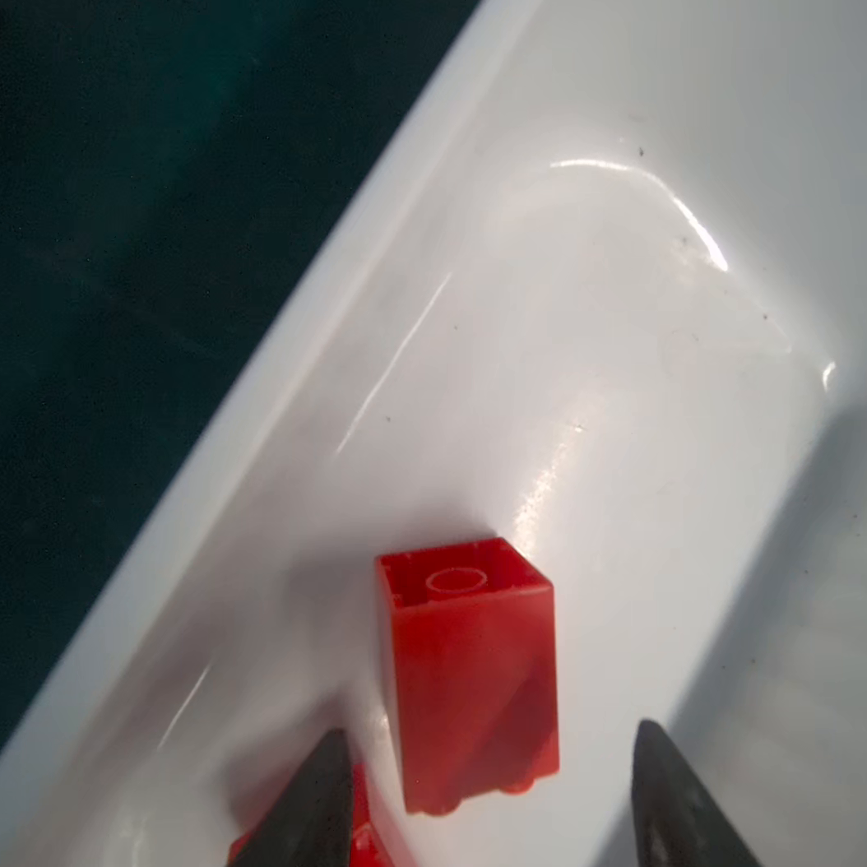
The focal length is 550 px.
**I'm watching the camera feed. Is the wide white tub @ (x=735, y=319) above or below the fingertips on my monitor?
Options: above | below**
above

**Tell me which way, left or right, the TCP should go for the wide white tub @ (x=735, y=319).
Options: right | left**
right

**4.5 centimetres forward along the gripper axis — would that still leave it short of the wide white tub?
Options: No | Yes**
Yes

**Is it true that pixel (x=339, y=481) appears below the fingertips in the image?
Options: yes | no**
no

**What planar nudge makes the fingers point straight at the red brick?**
Left by 0.4 centimetres and up by 0.5 centimetres.

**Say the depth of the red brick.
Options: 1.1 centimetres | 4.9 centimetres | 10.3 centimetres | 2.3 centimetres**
10.3 centimetres

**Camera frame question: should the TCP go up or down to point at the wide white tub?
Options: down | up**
up

